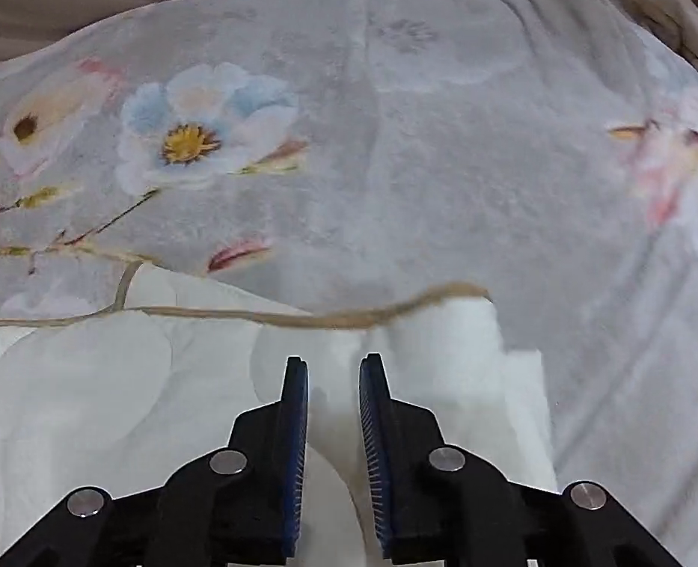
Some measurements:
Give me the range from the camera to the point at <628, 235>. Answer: Around 27.0 centimetres.
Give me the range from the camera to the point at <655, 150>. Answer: Around 31.2 centimetres.
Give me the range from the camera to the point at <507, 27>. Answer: Around 39.2 centimetres.
